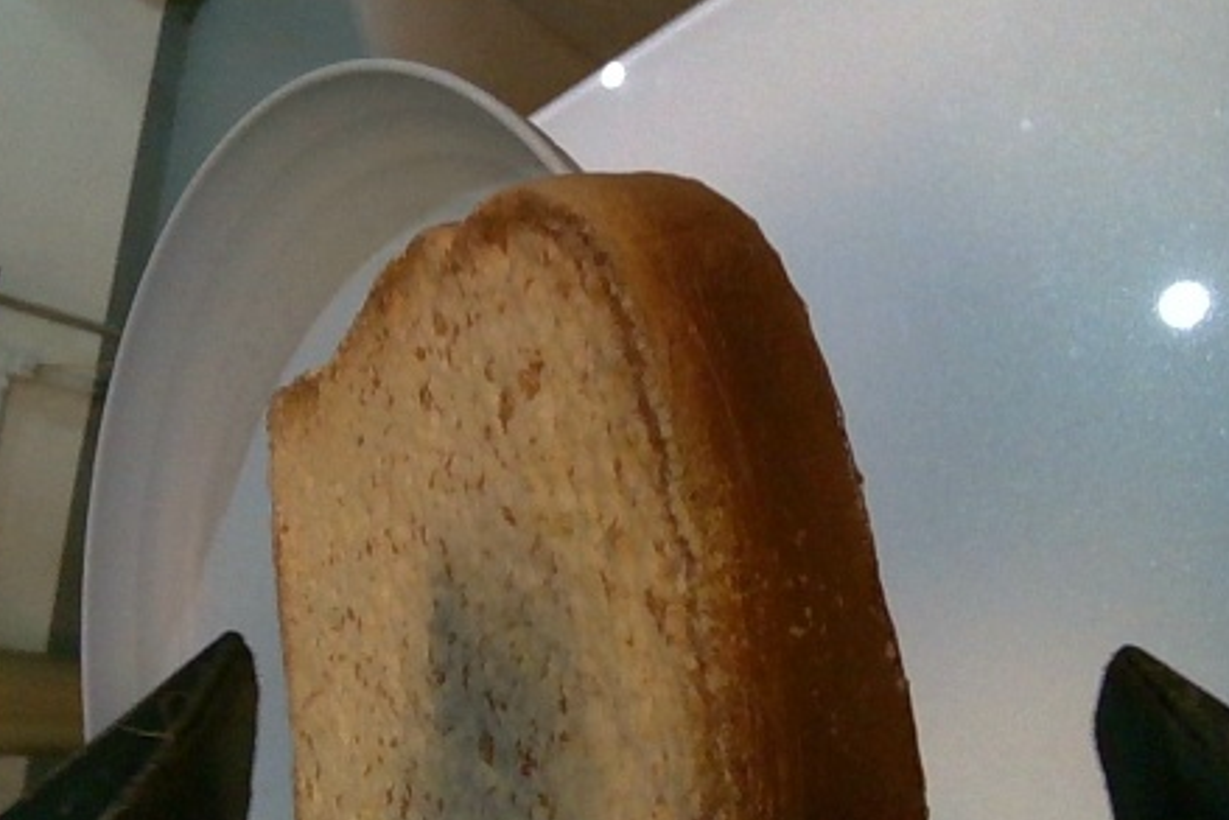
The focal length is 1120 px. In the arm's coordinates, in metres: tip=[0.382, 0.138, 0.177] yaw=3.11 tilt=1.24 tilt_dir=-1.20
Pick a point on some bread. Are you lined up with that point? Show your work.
Bread: pixel (606, 765)
Where the gripper would land if lowered straight down: (672, 680)
Offset right in the picture ~ 0.001 m
Offset up in the picture ~ -0.010 m
Picture right, in the arm's axes = (cos(yaw), sin(yaw)) = (cos(3.11), sin(3.11)) = (-1.000, 0.032)
Picture up, in the arm's axes = (-sin(yaw), cos(yaw)) = (-0.032, -1.000)
Move = offset right * picture right + offset up * picture up = 0.001 * (-1.000, 0.032) + (-0.010) * (-0.032, -1.000) = (-0.001, 0.010) m
Target = tip + move = (0.382, 0.138) + (-0.001, 0.010) = (0.381, 0.148) m
Distance to move = sqrt((-0.001)**2 + 0.010**2) = 0.010 m
Lined up (within 0.02 m)? 0.010 < 0.02, so yes
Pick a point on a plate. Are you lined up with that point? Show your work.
Plate: pixel (365, 152)
Where the gripper would land if lowered straight down: (672, 680)
Offset right in the picture ~ -0.062 m
Offset up in the picture ~ 0.104 m
Picture right, in the arm's axes = (cos(yaw), sin(yaw)) = (cos(3.11), sin(3.11)) = (-1.000, 0.032)
Picture up, in the arm's axes = (-sin(yaw), cos(yaw)) = (-0.032, -1.000)
Move = offset right * picture right + offset up * picture up = -0.062 * (-1.000, 0.032) + 0.104 * (-0.032, -1.000) = (0.059, -0.106) m
Target = tip + move = (0.382, 0.138) + (0.059, -0.106) = (0.441, 0.032) m
Distance to move = sqrt(0.059**2 + (-0.106)**2) = 0.121 m
Lined up (within 0.02 m)? 0.121 >= 0.02, so no
